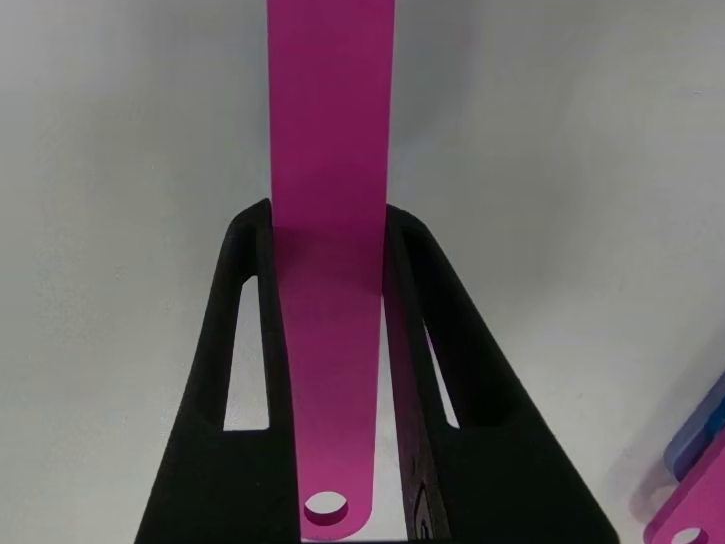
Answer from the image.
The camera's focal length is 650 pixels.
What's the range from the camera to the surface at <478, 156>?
14.0 cm.
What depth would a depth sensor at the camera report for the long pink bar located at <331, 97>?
10.6 cm.
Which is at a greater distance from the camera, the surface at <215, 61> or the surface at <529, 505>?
The surface at <215, 61>.
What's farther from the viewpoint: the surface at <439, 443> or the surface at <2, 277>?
The surface at <2, 277>.
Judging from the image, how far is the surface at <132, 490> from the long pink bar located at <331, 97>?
11.5 cm.
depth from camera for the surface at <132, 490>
16.1 cm.
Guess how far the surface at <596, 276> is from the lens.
15.4 cm.
